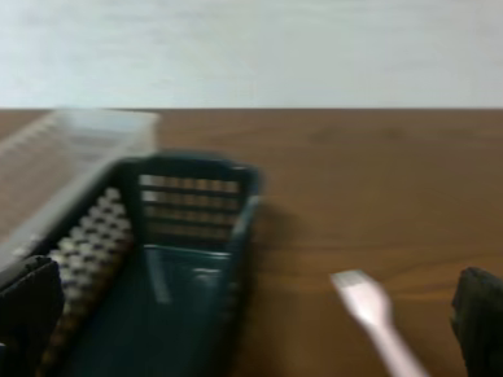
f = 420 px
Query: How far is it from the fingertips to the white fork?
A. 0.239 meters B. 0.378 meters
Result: A
